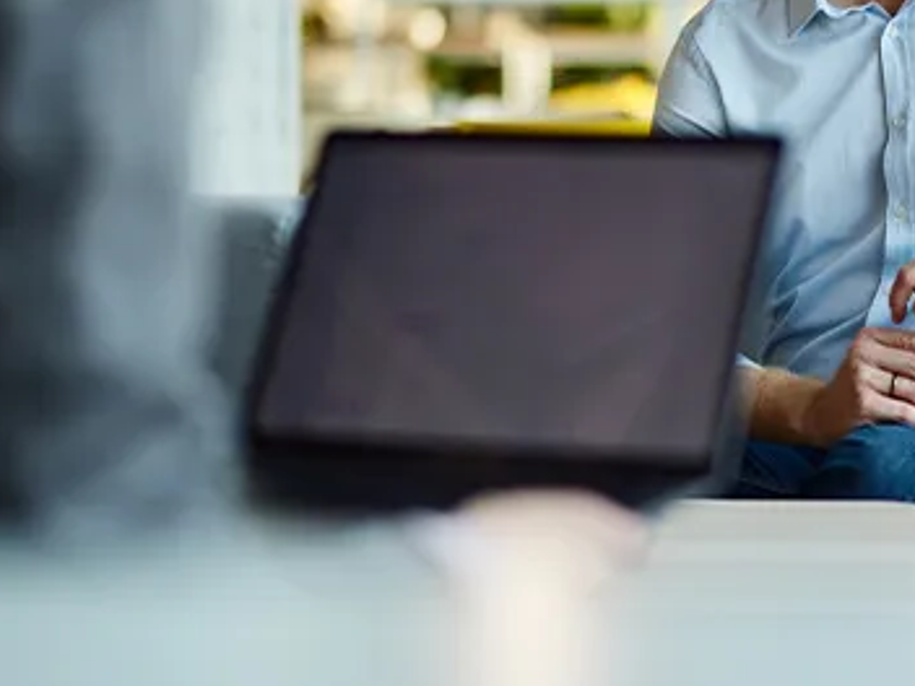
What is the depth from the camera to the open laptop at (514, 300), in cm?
202.9
